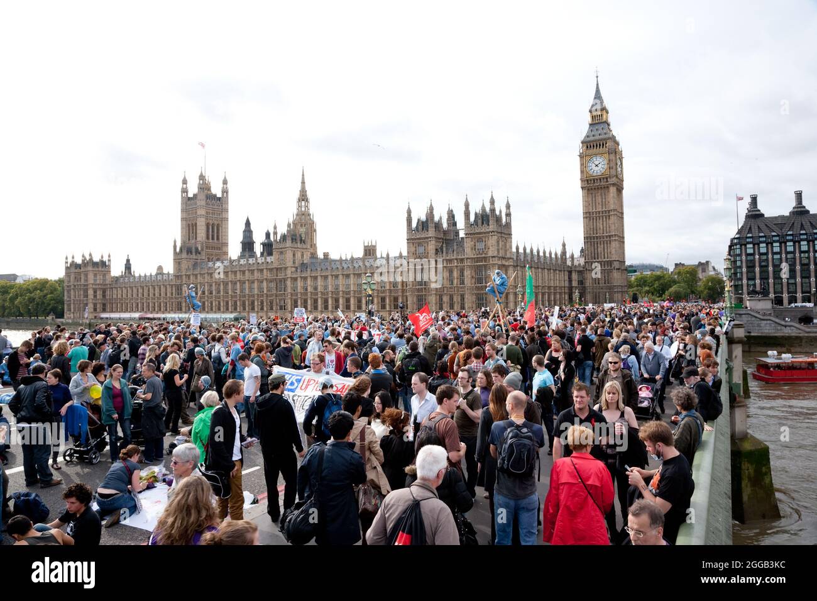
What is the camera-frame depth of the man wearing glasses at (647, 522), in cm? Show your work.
Edge pixels: (646, 499), (646, 545)
Real size parallel to the image plane ≈ 27.9 cm
Size in the image = 545 - 499 = 46 px
Focal length ≈ 520 px
Depth = focal length * real size / size in the image = 520 * 27.9 / 46 = 315.4 cm
